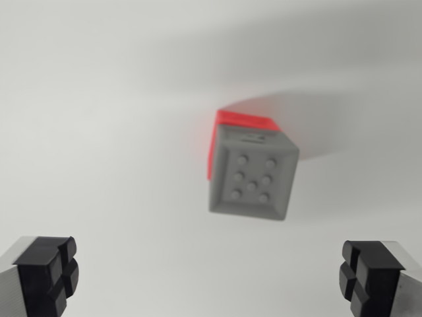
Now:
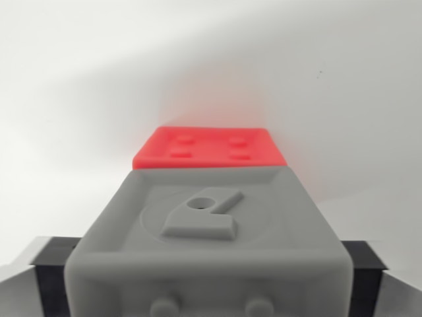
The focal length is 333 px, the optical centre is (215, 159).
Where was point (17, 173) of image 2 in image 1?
[140, 123]
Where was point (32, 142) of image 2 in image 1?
[152, 108]
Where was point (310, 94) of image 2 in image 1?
[295, 104]
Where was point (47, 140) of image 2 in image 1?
[160, 108]
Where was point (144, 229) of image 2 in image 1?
[233, 139]
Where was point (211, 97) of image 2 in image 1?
[247, 98]
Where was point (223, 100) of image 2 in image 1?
[252, 100]
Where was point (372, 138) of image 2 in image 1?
[322, 130]
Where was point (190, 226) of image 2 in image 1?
[250, 139]
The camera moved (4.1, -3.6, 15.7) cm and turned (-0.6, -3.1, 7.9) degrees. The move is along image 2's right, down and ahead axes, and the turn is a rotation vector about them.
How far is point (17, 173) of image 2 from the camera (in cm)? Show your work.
In image 1: (140, 123)
Lens distortion: small
With the camera's turn undone = (140, 123) rotated by (0.6, 3.1, -7.9) degrees = (154, 129)
Shift in x = 154 − 17 = 137 px
Pixels from centre = 154 − 215 = -61 px
Depth = (focal length × move right − pixels from centre × move ahead) / shift = (333 × 4.1 − (-61) × 15.7) / 137 = (1365.3 − (-957.7)) / 137 = 2323 / 137 = 17.0 cm
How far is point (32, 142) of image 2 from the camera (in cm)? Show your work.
In image 1: (152, 108)
Lens distortion: small
With the camera's turn undone = (152, 108) rotated by (0.6, 3.1, -7.9) degrees = (164, 113)
Shift in x = 164 − 32 = 132 px
Pixels from centre = 164 − 215 = -51 px
Depth = (focal length × move right − pixels from centre × move ahead) / shift = (333 × 4.1 − (-51) × 15.7) / 132 = (1365.3 − (-800.7)) / 132 = 2166 / 132 = 16.4 cm
